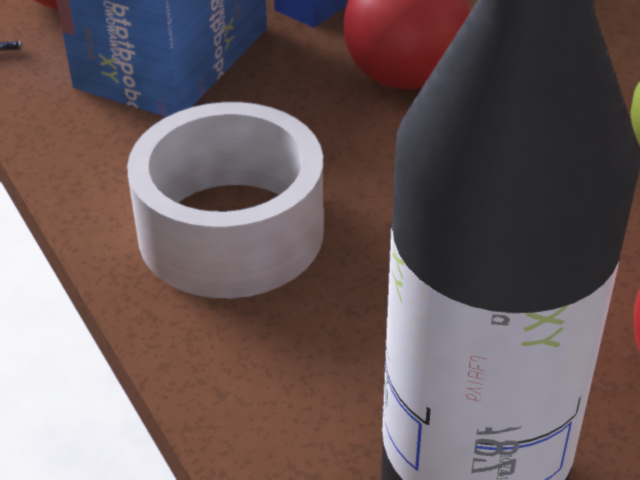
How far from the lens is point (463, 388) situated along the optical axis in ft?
1.301

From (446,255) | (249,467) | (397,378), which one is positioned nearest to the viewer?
(446,255)

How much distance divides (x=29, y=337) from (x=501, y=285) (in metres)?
1.494

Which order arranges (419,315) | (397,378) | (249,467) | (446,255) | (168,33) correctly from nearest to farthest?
1. (446,255)
2. (419,315)
3. (397,378)
4. (249,467)
5. (168,33)

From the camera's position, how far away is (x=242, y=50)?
0.733 m

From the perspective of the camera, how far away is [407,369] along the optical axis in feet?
1.353

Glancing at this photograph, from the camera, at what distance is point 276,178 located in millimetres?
631

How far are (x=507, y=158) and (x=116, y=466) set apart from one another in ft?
4.395

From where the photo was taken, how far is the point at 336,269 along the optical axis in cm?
59.6

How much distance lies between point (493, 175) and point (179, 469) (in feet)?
0.802

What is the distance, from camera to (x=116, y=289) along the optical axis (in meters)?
0.587

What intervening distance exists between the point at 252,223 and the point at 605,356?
0.176 meters

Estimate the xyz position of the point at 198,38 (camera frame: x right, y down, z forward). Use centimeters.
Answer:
(-7.0, -11.5, 67.6)

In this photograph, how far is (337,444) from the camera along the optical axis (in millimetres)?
516

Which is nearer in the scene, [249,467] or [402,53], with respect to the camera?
[249,467]

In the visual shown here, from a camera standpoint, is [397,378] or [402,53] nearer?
[397,378]

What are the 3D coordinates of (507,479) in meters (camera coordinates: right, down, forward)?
(0.068, 0.087, 0.427)

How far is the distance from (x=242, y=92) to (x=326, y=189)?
102mm

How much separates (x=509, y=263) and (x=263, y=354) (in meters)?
0.223

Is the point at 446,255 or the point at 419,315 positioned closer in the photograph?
the point at 446,255

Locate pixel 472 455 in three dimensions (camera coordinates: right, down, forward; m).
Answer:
(0.054, 0.076, 0.419)

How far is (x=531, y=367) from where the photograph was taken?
0.386 meters

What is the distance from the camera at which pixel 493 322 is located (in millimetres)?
371
